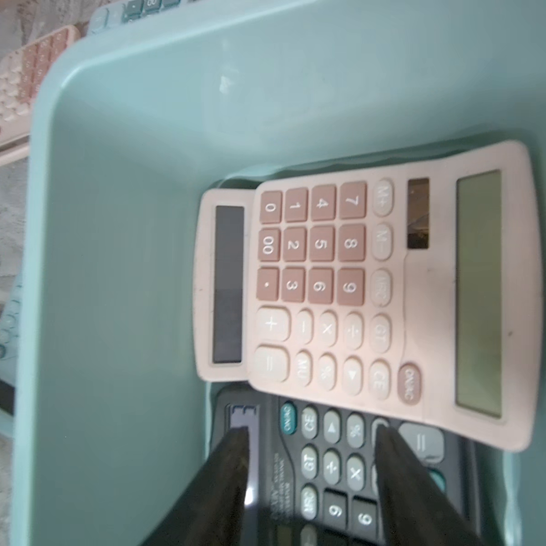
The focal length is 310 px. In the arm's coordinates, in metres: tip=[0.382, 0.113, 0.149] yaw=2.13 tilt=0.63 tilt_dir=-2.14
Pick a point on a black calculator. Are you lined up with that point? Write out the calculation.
Black calculator: at (340, 468)
Going straight down, the gripper lands at: (354, 387)
Error right in the picture ≈ -0.012 m
Error up in the picture ≈ -0.048 m
Picture right, in the arm's axes = (cos(yaw), sin(yaw)) = (cos(2.13), sin(2.13)) = (-0.531, 0.848)
Picture up, in the arm's axes = (-sin(yaw), cos(yaw)) = (-0.848, -0.531)
Move = error right × picture right + error up × picture up = -0.012 × (-0.531, 0.848) + (-0.048) × (-0.848, -0.531) = (0.047, 0.015) m
Goal = tip + move = (0.382, 0.113) + (0.047, 0.015) = (0.429, 0.128) m
Distance to move = √(0.047² + 0.015²) = 0.049 m
Lined up (within 0.02 m)? 0.049 ≥ 0.02, so no
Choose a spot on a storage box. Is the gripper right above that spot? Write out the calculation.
Storage box: at (107, 237)
Going straight down, the gripper lands at: (354, 387)
Error right in the picture ≈ -0.105 m
Error up in the picture ≈ 0.068 m
Picture right, in the arm's axes = (cos(yaw), sin(yaw)) = (cos(2.13), sin(2.13)) = (-0.531, 0.848)
Picture up, in the arm's axes = (-sin(yaw), cos(yaw)) = (-0.848, -0.531)
Move = error right × picture right + error up × picture up = -0.105 × (-0.531, 0.848) + 0.068 × (-0.848, -0.531) = (-0.002, -0.125) m
Goal = tip + move = (0.382, 0.113) + (-0.002, -0.125) = (0.380, -0.012) m
Distance to move = √((-0.002)² + (-0.125)²) = 0.125 m
Lined up (within 0.02 m)? 0.125 ≥ 0.02, so no
